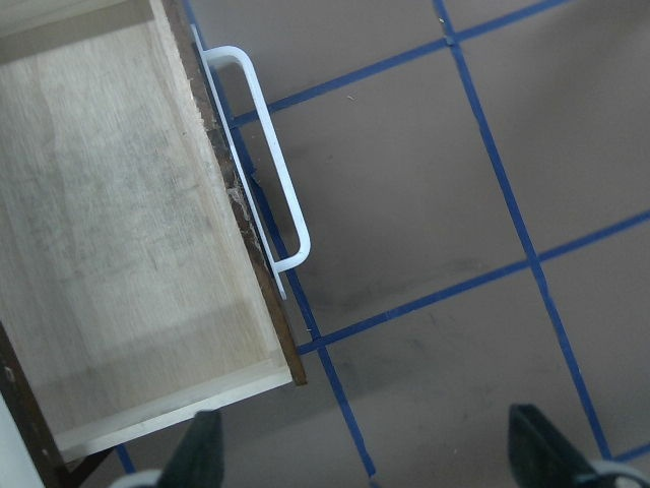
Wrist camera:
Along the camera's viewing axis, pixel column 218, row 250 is 40.4cm out.
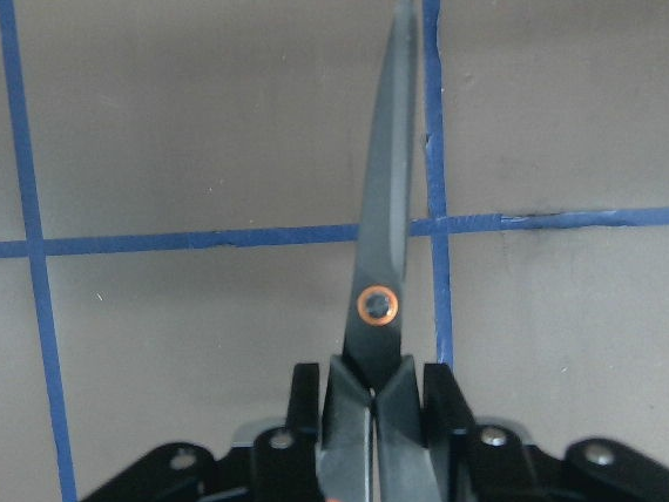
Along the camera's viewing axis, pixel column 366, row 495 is 12.7cm out.
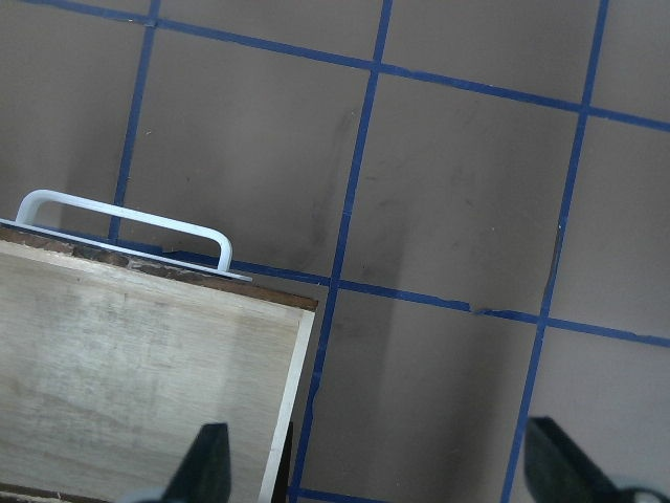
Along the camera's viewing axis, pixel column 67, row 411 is 41.2cm out.
